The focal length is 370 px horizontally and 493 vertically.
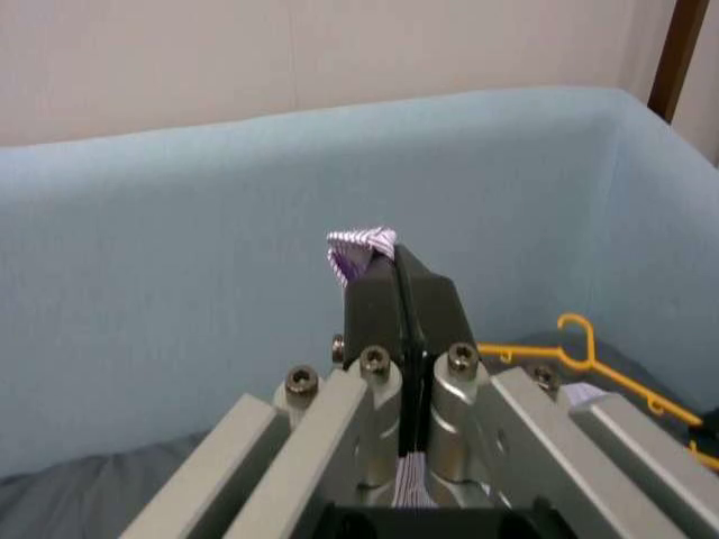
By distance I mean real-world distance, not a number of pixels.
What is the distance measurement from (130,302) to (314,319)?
284mm

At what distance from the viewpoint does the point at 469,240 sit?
0.681 metres

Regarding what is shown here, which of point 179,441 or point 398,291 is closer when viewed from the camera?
point 398,291

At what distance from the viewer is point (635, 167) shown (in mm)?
654

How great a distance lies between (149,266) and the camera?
1.782 ft

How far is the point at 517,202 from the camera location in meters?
0.683

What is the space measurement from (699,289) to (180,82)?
863 mm

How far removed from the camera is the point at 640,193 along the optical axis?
25.57 inches

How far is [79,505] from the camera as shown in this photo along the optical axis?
1.713 feet

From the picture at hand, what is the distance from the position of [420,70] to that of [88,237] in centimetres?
57.8

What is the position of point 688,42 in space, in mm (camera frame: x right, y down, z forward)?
(619, -320, 676)

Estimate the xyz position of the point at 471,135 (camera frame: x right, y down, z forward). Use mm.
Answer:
(199, -175, 622)

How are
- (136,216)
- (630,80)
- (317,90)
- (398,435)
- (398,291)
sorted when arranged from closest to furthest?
(398,435) < (398,291) < (136,216) < (317,90) < (630,80)

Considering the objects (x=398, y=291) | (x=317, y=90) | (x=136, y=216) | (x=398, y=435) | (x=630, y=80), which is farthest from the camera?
(x=630, y=80)

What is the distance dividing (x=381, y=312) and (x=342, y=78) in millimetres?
598

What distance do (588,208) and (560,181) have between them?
0.089m

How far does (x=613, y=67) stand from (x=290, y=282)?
786 mm

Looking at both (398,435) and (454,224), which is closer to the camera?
(398,435)

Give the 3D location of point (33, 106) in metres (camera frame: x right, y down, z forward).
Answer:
(-0.472, -0.183, 0.537)

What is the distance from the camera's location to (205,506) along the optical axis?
0.059 metres

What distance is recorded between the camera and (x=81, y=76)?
540 millimetres

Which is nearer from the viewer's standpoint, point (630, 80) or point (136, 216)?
point (136, 216)

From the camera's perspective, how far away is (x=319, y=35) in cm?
61.1
